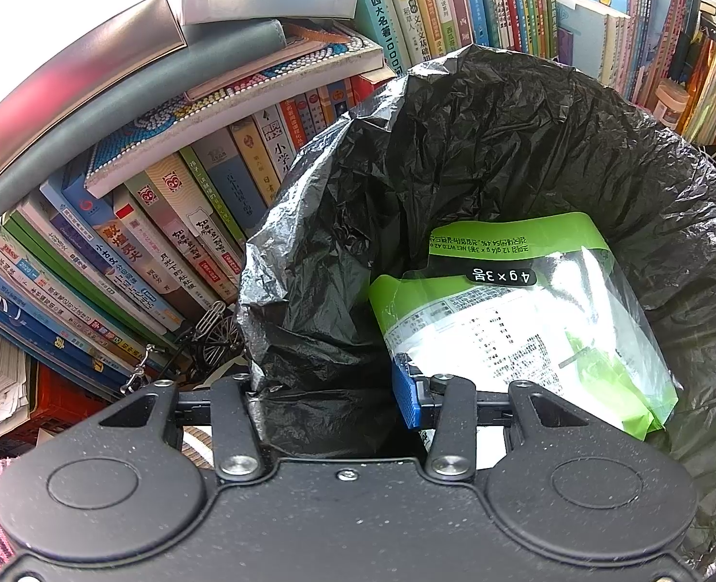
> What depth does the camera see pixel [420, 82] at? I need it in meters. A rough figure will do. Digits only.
0.15
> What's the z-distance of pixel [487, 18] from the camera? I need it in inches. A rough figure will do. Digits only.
10
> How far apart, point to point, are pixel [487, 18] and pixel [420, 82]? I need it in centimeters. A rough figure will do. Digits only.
22
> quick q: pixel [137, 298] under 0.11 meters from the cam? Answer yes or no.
No
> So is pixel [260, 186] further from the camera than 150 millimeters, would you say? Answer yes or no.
Yes
